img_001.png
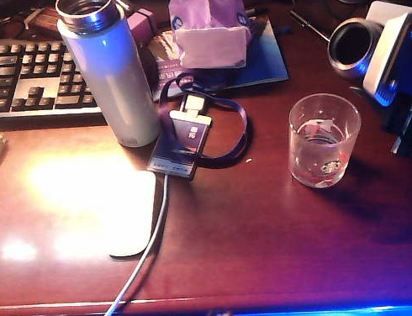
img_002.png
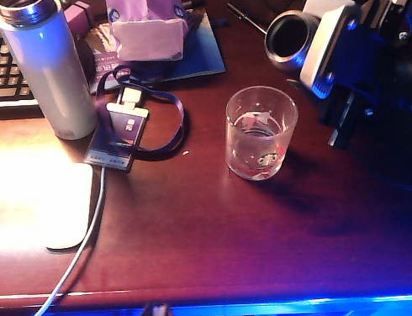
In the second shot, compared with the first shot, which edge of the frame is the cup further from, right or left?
right
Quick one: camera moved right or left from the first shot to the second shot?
right
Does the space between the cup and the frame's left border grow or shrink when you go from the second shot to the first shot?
grow
